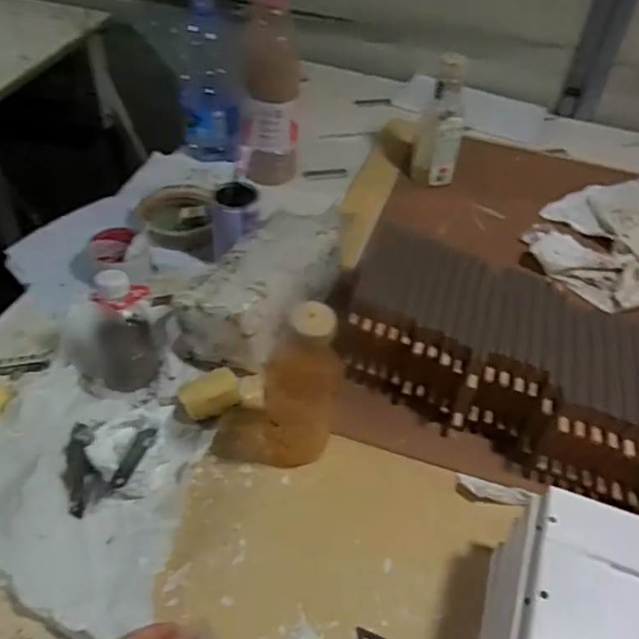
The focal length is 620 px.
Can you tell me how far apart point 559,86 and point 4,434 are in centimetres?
124.5

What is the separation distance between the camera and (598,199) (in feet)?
3.589

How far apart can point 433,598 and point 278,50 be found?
0.773 meters

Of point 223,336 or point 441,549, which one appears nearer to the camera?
point 441,549

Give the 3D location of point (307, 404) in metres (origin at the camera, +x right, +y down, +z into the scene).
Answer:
(-0.011, 0.081, 0.589)

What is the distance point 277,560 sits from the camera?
57.8cm

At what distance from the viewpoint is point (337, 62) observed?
1.426 metres

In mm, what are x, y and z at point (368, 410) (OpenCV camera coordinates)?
(59, 110, 739)

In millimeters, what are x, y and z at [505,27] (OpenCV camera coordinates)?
(381, -595, 1316)

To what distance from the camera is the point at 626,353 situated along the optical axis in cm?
64.9

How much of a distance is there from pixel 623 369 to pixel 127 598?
534 millimetres

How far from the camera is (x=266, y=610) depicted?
543 millimetres

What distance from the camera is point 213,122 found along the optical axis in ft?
3.516

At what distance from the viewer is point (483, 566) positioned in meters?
0.583

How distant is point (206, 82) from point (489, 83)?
652 mm

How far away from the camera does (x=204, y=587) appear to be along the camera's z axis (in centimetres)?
55.8

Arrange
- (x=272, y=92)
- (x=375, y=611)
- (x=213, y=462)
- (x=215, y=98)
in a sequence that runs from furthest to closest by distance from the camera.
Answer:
(x=215, y=98) > (x=272, y=92) > (x=213, y=462) > (x=375, y=611)

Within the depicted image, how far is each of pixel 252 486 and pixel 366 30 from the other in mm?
1109

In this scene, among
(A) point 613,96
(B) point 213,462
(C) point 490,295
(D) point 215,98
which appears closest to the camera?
(B) point 213,462

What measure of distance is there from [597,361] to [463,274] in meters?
0.197

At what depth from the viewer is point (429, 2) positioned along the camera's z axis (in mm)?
1328

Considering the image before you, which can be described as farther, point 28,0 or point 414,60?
point 28,0

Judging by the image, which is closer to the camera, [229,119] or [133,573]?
[133,573]
